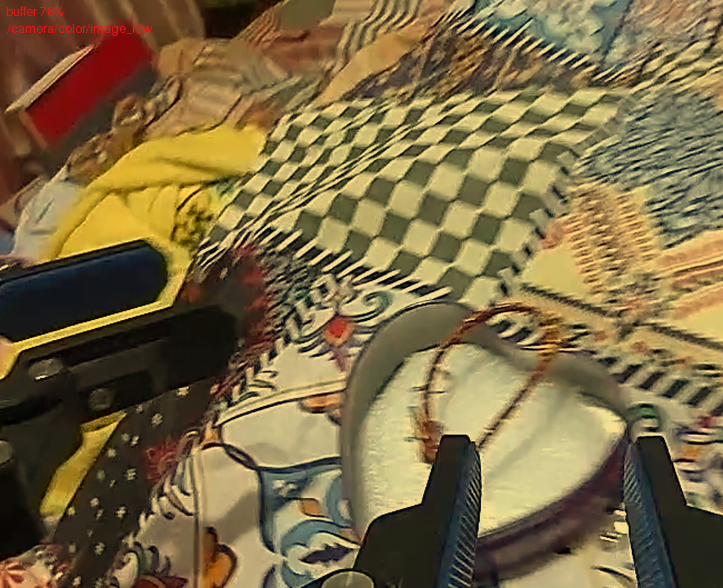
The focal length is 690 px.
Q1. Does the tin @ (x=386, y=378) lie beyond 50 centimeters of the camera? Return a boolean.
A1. False

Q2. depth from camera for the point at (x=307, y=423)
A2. Approx. 27.8 centimeters.

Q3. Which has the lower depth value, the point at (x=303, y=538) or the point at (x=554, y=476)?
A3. The point at (x=554, y=476).

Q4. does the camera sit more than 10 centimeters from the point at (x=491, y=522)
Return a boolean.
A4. True

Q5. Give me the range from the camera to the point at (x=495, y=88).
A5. Approx. 51.2 centimeters.

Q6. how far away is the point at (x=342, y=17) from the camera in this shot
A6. Approx. 105.2 centimeters.

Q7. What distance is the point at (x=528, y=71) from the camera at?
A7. Approx. 50.6 centimeters.

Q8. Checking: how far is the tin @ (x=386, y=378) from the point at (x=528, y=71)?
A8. Approx. 34.4 centimeters.

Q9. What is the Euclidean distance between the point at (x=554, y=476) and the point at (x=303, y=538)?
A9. Approx. 9.8 centimeters.

